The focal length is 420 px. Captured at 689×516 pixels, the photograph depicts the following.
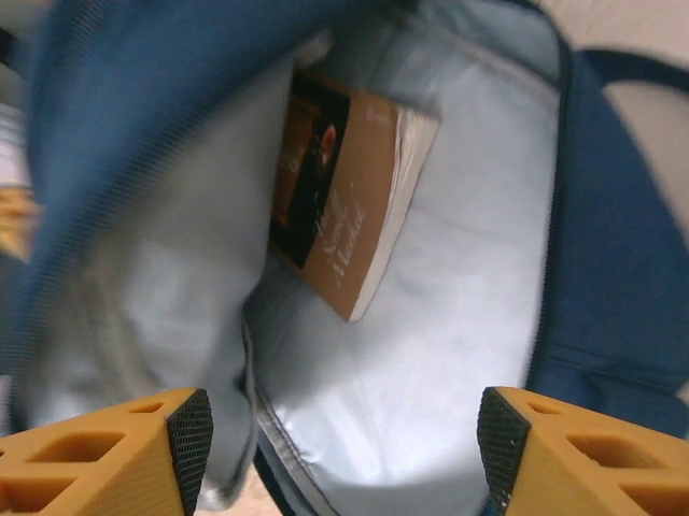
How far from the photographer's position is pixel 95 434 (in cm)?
7.2

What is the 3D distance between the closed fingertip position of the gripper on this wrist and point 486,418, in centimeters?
3.1

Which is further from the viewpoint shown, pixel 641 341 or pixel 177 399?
pixel 641 341

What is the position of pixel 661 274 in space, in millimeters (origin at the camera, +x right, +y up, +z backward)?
(134, -8, -177)

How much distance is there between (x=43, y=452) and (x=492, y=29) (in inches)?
9.99

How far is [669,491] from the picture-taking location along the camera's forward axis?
58mm

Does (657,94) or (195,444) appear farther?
(657,94)

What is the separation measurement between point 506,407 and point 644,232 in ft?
0.47

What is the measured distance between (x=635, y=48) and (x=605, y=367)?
157mm

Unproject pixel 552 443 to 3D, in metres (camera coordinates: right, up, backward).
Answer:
(0.033, -0.030, -0.068)

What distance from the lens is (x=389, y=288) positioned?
0.836 ft

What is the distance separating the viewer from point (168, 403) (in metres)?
0.08

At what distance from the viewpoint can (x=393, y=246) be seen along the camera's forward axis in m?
0.26

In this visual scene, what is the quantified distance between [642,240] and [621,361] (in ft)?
0.18

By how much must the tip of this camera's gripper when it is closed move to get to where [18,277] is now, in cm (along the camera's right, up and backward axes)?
(-10.4, 2.9, -3.7)

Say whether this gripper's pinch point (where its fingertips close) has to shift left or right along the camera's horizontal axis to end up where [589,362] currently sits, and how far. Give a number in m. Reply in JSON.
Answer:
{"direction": "right", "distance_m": 0.107}

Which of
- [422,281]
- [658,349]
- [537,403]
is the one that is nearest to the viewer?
[537,403]

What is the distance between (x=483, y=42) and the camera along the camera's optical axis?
0.745 feet

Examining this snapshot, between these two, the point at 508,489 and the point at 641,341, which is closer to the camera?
the point at 508,489

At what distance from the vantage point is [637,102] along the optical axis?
8.33 inches

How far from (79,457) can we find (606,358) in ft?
0.64

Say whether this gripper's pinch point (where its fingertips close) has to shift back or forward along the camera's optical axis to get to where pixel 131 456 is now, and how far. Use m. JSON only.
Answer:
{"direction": "back", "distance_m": 0.028}

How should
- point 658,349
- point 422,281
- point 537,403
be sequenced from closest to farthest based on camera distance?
1. point 537,403
2. point 658,349
3. point 422,281

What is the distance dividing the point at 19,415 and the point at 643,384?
0.801ft

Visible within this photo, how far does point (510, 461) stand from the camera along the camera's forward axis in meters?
0.08

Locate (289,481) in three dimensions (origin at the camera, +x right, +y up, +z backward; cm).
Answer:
(-4.1, -16.2, -30.1)

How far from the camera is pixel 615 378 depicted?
0.599ft
